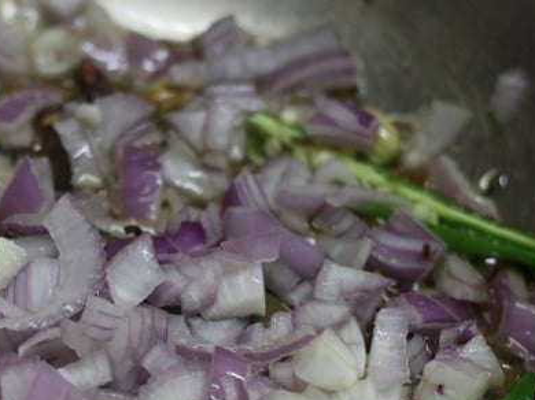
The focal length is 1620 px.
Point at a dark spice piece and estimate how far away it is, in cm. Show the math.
Location: (52, 148)
Edges: (41, 111), (65, 191)
Apparent size = sqrt((65 - 41)^2 + (191 - 111)^2) = 84 px
Physical size ≈ 1.4 cm
Distance = focal length * physical size / apparent size = 1620 * 1.4 / 84 = 27.0 cm
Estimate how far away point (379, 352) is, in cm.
25.2
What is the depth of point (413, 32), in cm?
30.9
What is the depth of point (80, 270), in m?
0.251
